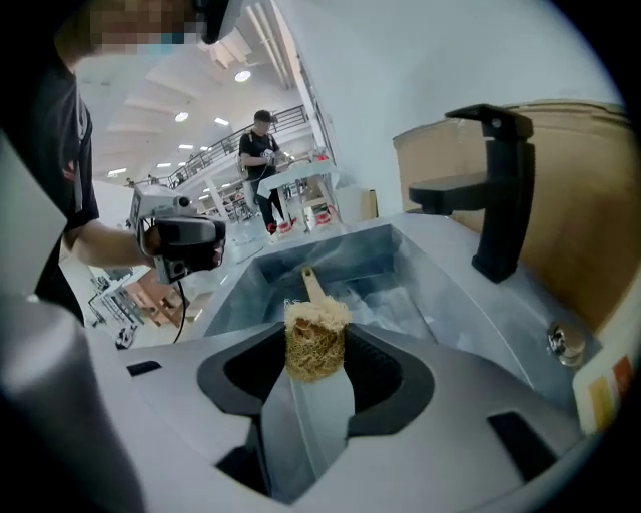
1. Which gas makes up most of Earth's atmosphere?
Nitrogen
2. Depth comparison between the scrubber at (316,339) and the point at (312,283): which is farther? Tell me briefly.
Probably the point at (312,283).
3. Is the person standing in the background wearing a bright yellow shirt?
No, the person in the background is wearing a dark shirt.
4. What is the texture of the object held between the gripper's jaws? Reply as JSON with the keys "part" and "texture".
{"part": "head of the held object", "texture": "rough and fibrous"}
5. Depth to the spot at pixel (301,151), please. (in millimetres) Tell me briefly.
Close to 5045 mm.
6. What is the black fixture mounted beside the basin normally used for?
It is normally used to supply water to the basin.
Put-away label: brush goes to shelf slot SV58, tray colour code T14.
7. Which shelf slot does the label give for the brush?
Slot SV58
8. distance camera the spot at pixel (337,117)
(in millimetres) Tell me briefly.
Depth: 1067 mm.
